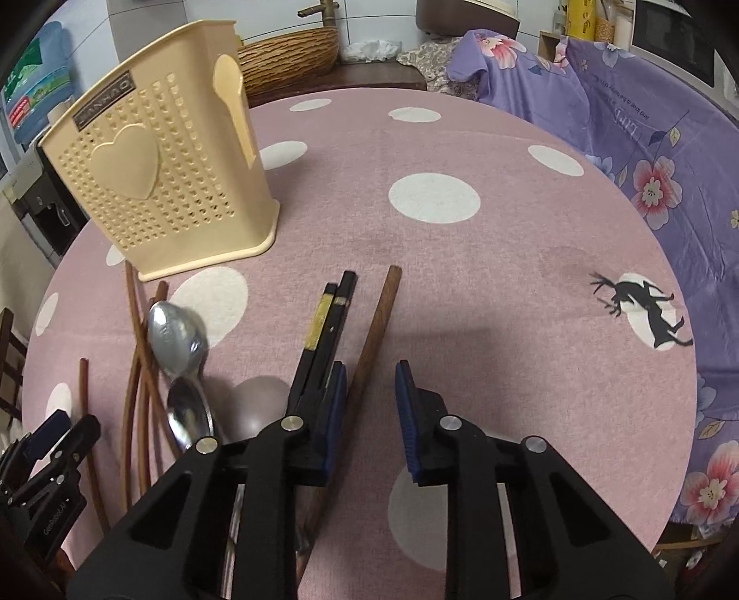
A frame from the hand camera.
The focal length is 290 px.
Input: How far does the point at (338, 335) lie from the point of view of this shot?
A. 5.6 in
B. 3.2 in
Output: A
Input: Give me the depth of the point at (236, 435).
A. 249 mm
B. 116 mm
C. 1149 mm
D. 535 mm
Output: B
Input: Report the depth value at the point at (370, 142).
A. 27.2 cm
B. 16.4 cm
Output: A
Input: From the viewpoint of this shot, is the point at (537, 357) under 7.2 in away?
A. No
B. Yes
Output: B
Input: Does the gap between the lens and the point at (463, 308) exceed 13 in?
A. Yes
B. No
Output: B
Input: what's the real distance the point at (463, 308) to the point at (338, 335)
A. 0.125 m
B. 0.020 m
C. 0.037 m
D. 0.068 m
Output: D
